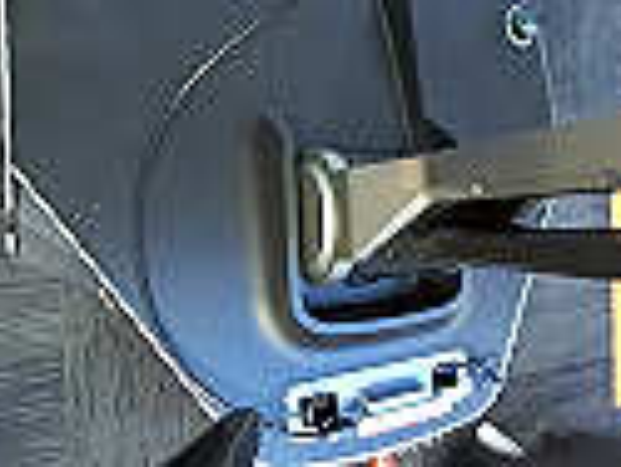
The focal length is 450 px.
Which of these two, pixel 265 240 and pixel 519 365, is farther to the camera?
pixel 519 365

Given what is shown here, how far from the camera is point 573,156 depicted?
0.203 metres

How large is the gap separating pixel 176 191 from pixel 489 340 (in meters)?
0.410

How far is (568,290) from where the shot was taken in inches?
41.55

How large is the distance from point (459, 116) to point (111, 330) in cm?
58.2

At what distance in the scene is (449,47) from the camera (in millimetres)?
569

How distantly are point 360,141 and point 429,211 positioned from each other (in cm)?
24.8

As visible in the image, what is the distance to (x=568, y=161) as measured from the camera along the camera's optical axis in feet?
0.674

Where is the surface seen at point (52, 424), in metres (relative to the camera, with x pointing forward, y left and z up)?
(0.614, 0.361, -0.268)

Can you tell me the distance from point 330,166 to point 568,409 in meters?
1.035

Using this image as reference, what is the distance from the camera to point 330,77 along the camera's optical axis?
1.727 ft

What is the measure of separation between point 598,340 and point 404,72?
0.934m

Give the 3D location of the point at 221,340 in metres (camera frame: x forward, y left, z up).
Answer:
(0.425, 0.085, -0.103)

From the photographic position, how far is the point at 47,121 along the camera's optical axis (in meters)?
0.378

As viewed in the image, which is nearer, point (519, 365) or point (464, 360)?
point (464, 360)

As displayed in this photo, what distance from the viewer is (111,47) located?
1.318 ft

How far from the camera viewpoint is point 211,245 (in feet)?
1.426

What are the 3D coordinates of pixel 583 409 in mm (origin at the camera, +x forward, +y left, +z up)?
(1081, -675, -436)

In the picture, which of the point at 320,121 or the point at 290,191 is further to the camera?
the point at 320,121

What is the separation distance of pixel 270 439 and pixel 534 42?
0.613m

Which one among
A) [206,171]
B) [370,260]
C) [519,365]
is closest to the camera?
[370,260]

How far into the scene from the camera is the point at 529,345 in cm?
100.9

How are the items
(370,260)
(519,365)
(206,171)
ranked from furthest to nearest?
(519,365), (206,171), (370,260)
